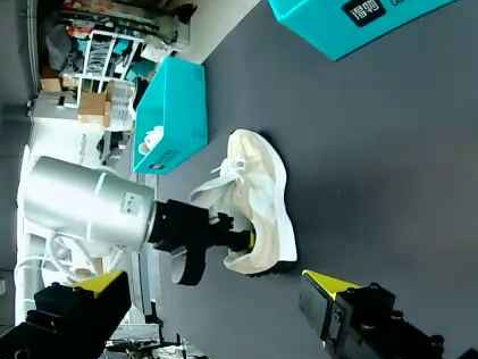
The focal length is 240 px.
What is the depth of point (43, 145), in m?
3.999
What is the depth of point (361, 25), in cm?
23.9
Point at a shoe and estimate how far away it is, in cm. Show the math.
Position in the image: (246, 192)
Opposite edges: (225, 160), (279, 261)
Size in pixels = sqrt((279 - 225)**2 + (261 - 160)**2) = 115 px
Actual size ~ 20.5 cm
Distance = focal length * actual size / size in pixels = 240 * 20.5 / 115 = 42.8 cm
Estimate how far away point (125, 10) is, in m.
2.521
